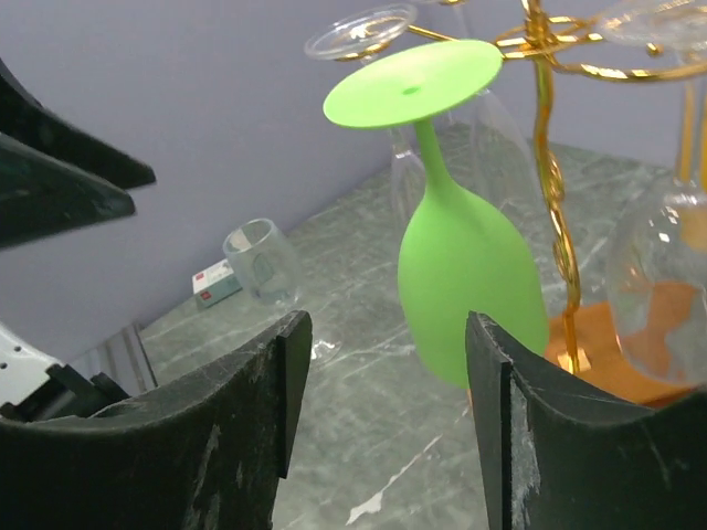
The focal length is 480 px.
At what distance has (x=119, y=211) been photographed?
10.55 inches

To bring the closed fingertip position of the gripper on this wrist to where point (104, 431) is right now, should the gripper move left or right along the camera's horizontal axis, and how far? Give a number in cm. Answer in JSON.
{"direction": "left", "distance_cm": 3.7}

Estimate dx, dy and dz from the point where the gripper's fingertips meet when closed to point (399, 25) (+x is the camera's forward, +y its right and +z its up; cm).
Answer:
(12.4, 1.5, 15.6)

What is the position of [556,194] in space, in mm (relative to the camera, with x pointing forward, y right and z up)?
(330, 146, 50)

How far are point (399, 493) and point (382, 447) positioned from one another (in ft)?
0.165

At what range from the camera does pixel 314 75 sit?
0.810 meters

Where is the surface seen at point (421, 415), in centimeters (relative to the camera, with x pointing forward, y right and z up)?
(47.4, 6.8, -15.1)

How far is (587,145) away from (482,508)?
0.576 m

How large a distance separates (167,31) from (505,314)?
656 mm

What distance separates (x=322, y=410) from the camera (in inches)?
20.91

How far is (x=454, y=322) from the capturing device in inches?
9.59

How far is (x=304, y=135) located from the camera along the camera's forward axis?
838mm

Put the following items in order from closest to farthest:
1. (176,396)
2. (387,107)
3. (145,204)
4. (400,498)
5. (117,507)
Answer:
(117,507) < (176,396) < (387,107) < (400,498) < (145,204)

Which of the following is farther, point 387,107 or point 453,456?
point 453,456

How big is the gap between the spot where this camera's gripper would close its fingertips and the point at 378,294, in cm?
49.4

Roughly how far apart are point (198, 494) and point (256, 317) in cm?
64.7

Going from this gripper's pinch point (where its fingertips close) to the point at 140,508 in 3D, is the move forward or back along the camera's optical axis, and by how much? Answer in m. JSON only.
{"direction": "back", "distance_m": 0.088}

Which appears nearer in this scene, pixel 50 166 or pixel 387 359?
pixel 50 166

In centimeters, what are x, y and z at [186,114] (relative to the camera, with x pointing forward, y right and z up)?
(73.7, -24.5, 22.3)

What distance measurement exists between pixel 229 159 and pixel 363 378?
17.36 inches

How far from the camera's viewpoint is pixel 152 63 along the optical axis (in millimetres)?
692

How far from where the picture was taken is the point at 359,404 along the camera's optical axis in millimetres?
516

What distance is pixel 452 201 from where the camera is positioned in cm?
22.5

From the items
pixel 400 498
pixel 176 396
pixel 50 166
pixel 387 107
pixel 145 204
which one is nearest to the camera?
pixel 176 396

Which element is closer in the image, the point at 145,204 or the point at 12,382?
the point at 12,382

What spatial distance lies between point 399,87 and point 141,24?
0.613m

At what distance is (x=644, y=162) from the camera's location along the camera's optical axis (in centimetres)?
63.9
